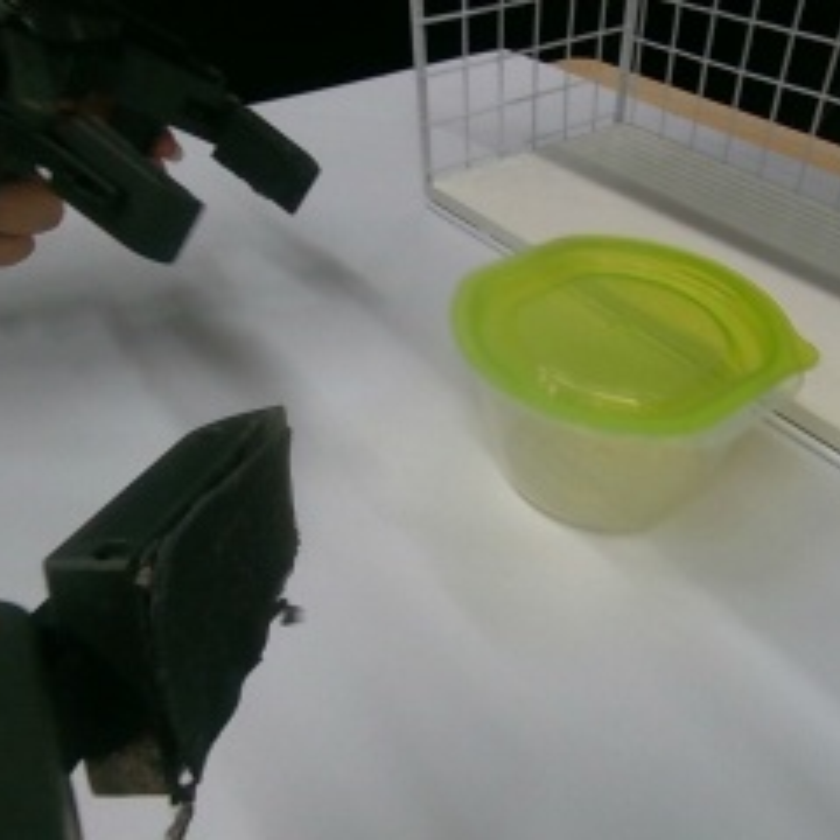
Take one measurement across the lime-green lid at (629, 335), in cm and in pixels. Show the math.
True span ≈ 11.2 cm
Opposite edges: (452, 317), (817, 354)
Span in pixels = √((817 − 452)² + (354 − 317)²) = 367 px
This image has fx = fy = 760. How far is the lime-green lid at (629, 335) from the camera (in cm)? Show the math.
Distance = focal length × true span / span in pixels = 760 × 11.2 / 367 = 23.2 cm
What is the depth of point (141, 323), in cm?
34.1
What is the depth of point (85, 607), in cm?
6.3
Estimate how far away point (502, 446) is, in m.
0.258
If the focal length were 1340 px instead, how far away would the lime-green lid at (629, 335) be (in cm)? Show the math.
Distance = focal length × true span / span in pixels = 1340 × 11.2 / 367 = 40.9 cm
